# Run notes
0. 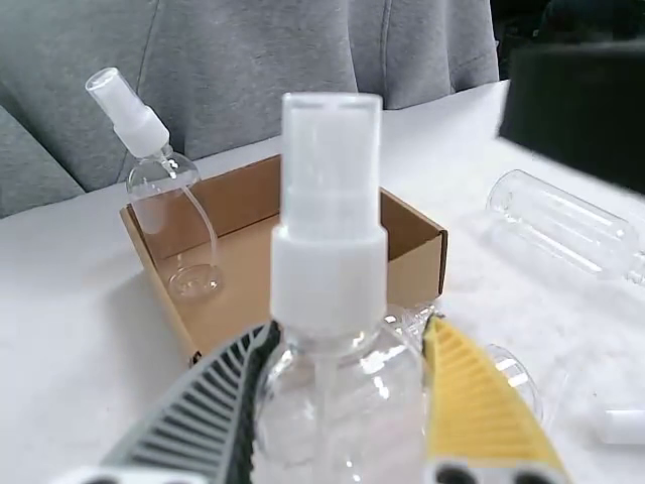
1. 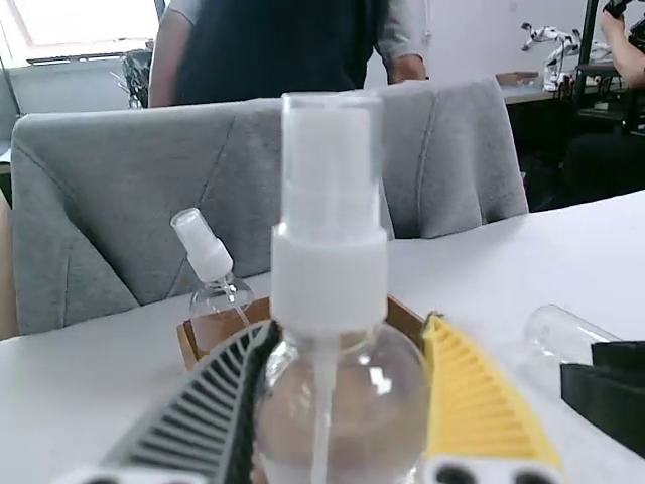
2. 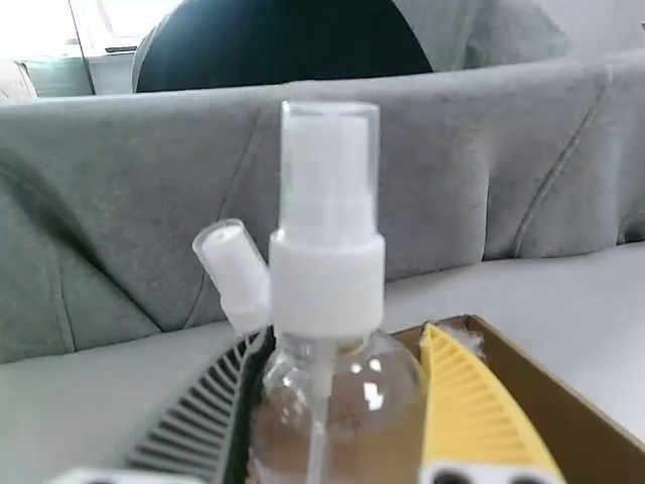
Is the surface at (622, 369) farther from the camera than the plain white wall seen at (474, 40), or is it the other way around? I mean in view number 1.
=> That would be the plain white wall seen at (474, 40).
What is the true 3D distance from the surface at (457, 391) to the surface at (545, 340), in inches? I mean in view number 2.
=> They're about 10.6 inches apart.
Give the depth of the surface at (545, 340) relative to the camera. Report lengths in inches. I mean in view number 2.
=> Close to 12.7 inches.
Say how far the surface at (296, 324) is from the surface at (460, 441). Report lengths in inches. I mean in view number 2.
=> About 1.4 inches, straight-line.
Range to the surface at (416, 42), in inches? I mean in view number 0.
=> Depth: 21.4 inches.
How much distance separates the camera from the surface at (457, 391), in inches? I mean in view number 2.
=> Roughly 3.6 inches from the viewpoint.
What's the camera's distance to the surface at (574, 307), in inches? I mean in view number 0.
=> Somewhere near 10.9 inches.
